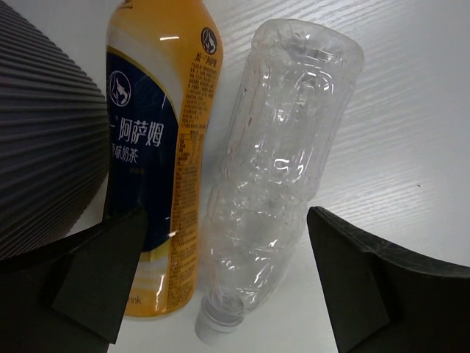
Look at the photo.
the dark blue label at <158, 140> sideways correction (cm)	3.5 left
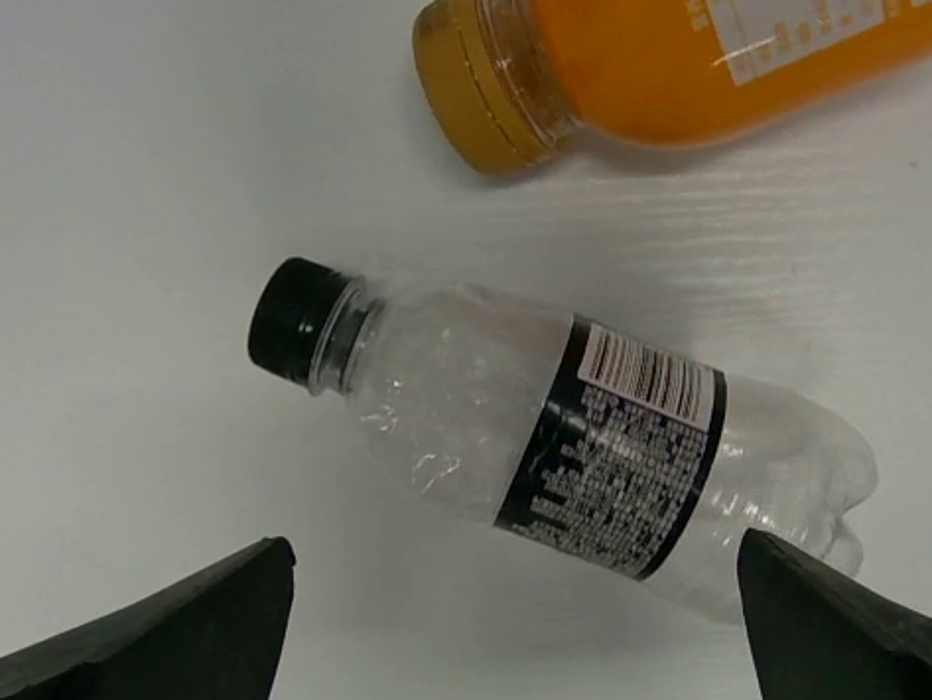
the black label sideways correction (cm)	1.7 right
